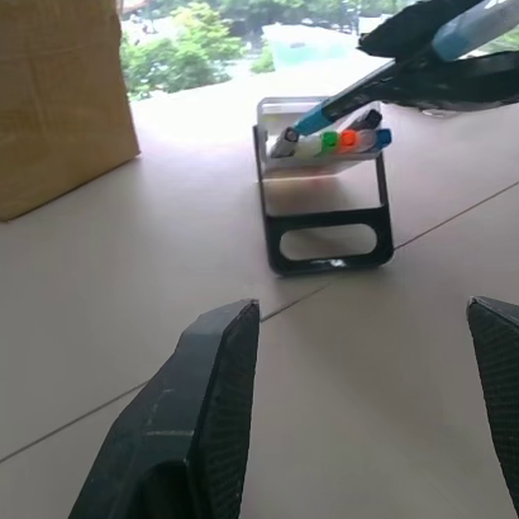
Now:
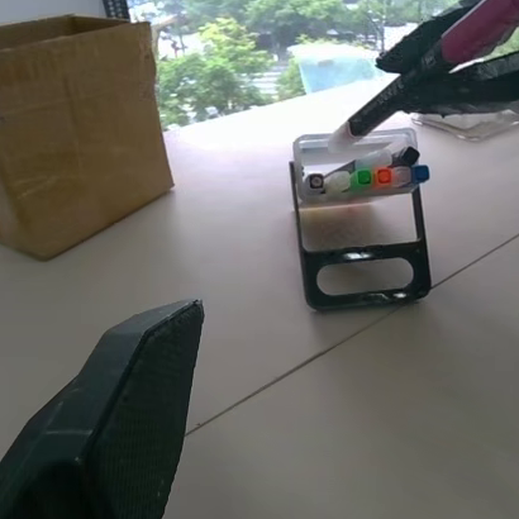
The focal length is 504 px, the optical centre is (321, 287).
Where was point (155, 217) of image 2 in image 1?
[121, 182]
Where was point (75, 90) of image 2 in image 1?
[36, 47]
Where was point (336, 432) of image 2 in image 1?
[295, 382]
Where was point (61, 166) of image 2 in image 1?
[22, 125]
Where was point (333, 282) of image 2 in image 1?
[296, 247]
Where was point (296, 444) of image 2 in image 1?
[257, 394]
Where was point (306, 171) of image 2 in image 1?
[270, 135]
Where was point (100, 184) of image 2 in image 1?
[63, 146]
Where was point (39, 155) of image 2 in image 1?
out of view
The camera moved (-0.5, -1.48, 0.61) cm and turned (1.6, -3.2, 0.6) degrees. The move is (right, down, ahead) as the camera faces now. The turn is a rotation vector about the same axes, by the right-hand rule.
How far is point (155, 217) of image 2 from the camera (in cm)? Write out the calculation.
Same point in image 1: (121, 182)
Lens distortion: small
Without the rotation = (121, 182) rotated by (-1.6, 3.2, -0.6) degrees = (153, 200)
Parallax in y = 200 − 217 = -17 px
Pixels from centre = 200 − 287 = -87 px
Depth = (focal length × move down − pixels from centre × move ahead) / parallax = (504 × (-1.48) − (-87) × 0.61) / (-17) = (-745.92 − (-53.07)) / (-17) = -692.85 / (-17) = 40.8 cm
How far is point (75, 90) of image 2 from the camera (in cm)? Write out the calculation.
Same point in image 1: (36, 47)
Lens distortion: too large to triangulate
Depth ≈ 33.0 cm
